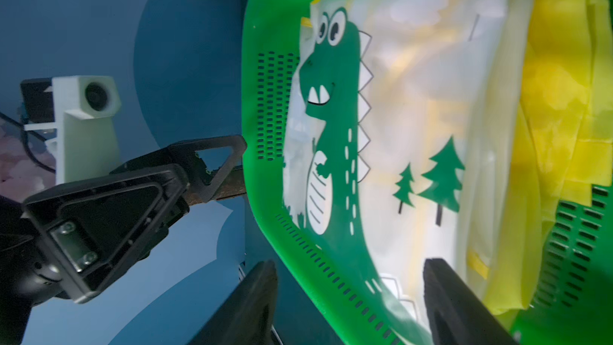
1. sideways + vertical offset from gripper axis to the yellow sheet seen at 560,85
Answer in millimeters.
It's 116 millimeters to the right and 52 millimeters up in the gripper's frame.
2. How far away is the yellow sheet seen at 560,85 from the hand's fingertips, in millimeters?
Roughly 146 millimeters.
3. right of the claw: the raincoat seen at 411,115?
Yes
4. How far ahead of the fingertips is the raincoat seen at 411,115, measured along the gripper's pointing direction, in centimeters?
About 7.6 centimeters, forward only.
